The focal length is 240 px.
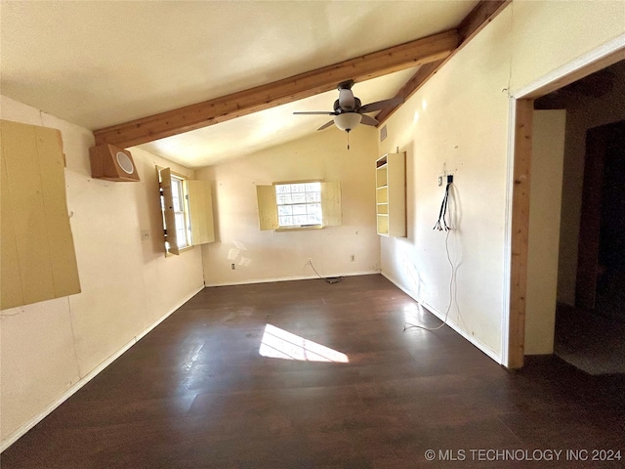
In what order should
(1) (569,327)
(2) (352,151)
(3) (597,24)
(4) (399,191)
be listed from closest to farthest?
(3) (597,24), (1) (569,327), (4) (399,191), (2) (352,151)

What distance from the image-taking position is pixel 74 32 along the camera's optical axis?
128 centimetres

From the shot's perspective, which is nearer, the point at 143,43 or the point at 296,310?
the point at 143,43

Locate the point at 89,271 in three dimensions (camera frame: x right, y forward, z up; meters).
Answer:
(-2.12, 2.27, -0.35)

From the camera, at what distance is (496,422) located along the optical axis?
1.54 metres

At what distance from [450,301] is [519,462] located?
166 cm

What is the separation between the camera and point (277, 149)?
16.2 ft

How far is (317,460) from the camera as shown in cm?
136

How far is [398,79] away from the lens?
134 inches

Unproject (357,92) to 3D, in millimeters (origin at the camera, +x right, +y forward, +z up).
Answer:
(670, 3523, 2095)

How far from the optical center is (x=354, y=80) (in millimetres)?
2639

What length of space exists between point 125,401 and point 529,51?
4.02 metres

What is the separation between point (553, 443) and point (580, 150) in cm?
337

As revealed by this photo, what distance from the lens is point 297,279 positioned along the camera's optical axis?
202 inches

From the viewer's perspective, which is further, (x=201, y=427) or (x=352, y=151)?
(x=352, y=151)

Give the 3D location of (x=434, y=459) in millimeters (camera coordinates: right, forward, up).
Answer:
(685, 1346, -1268)

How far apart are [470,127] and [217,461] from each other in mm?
3308

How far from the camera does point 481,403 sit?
1702 millimetres

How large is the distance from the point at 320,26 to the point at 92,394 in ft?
11.4

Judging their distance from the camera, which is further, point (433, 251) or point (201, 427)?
point (433, 251)

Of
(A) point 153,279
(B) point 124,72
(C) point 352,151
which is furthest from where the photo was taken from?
(C) point 352,151

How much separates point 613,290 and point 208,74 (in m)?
4.85

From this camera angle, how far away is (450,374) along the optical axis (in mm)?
2008
